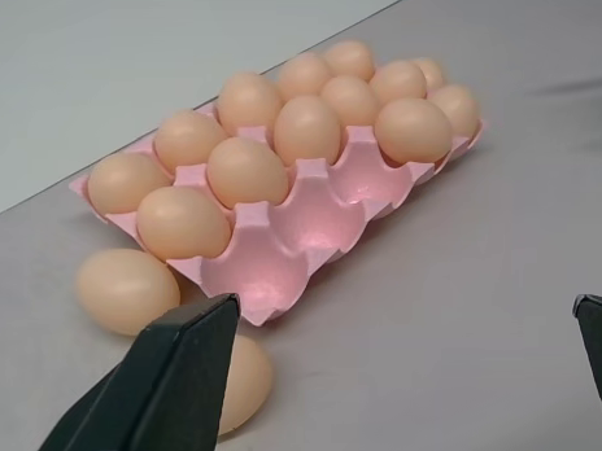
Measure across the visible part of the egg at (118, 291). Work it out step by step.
Actual size ~ 3.8 cm
Edges: (88, 313), (160, 262)
Apparent size = sqrt((160 - 88)**2 + (313 - 262)**2) = 88 px
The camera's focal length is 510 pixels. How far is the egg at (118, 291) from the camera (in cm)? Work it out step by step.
Depth = focal length * actual size / apparent size = 510 * 3.8 / 88 = 22.0 cm
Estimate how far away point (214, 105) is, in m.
0.317
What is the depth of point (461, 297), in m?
0.277
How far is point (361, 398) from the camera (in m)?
0.233
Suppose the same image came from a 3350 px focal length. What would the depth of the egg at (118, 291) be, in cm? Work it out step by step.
Depth = focal length * actual size / apparent size = 3350 * 3.8 / 88 = 144.7 cm
